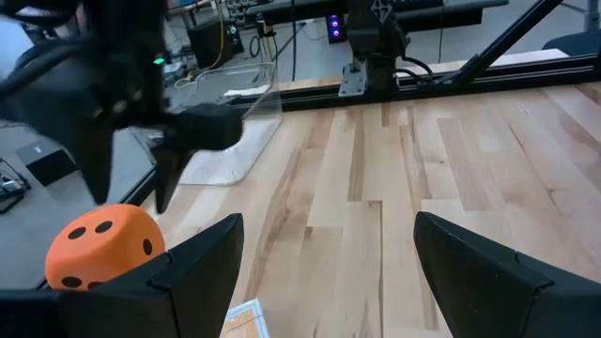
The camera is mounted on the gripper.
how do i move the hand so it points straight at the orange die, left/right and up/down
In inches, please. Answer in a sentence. The move is 7.6 inches to the left and 4.0 inches down.
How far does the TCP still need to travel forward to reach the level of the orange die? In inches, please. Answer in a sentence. That'd be 5.9 inches.
